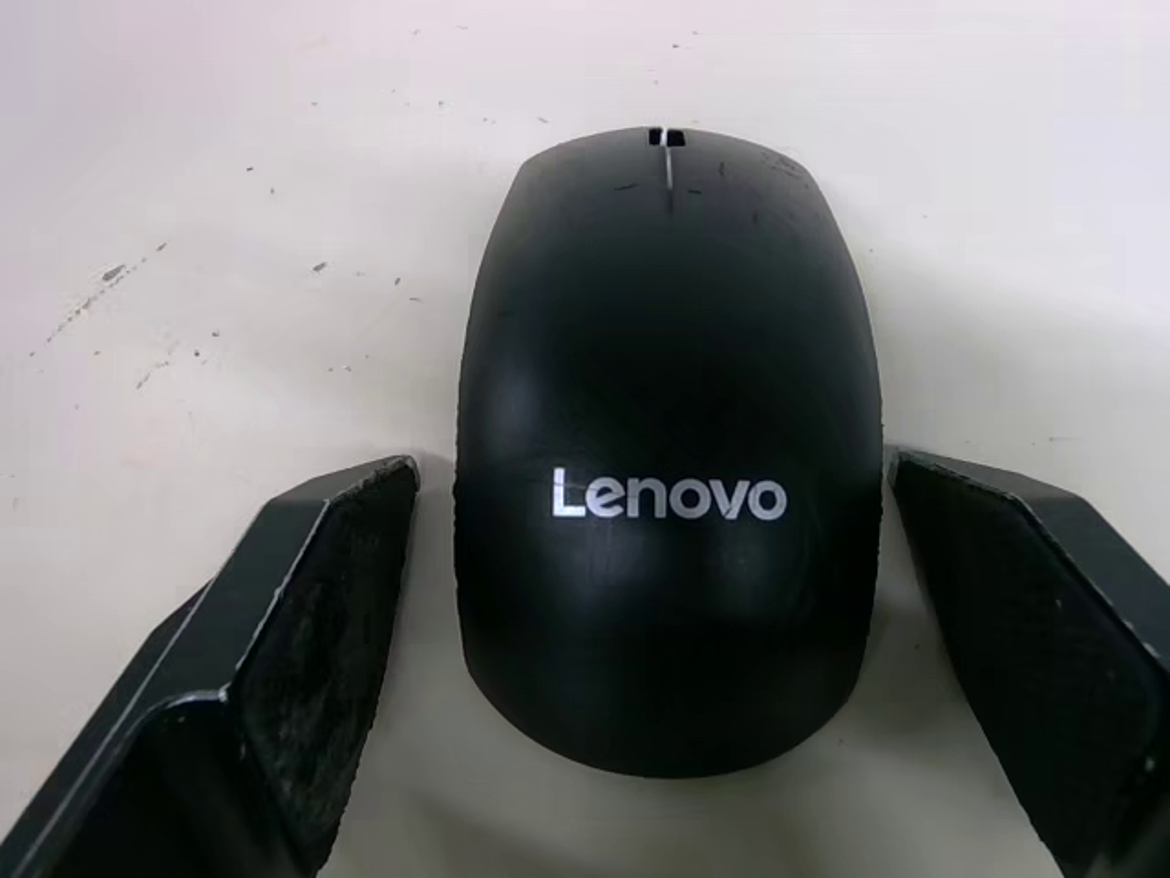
Edge to edge, the glossy black mouse cover spans 2.1in.
Measured from the camera, the glossy black mouse cover is 3.1in away.
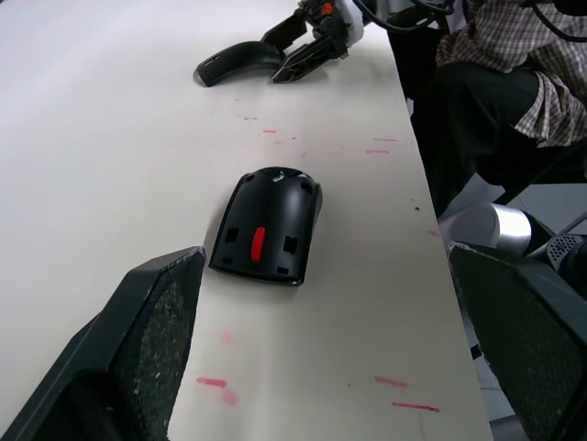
Measured from the camera, the glossy black mouse cover is 8.3in away.
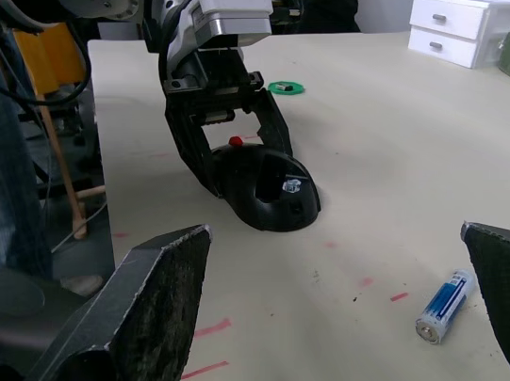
Measured from the camera, the battery at [432, 324] is 6.7in away.
